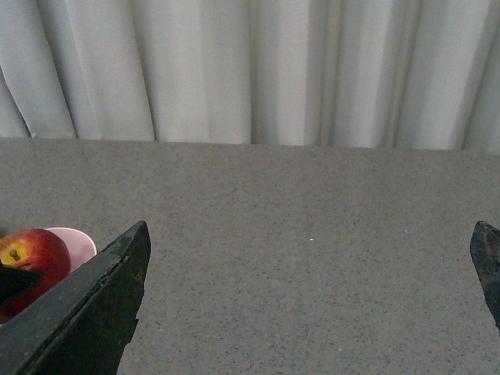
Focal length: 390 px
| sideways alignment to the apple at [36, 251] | Left 0.227 m. |
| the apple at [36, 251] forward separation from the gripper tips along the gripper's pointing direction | 0.188 m. |
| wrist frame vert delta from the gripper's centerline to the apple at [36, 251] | Down 0.200 m. |
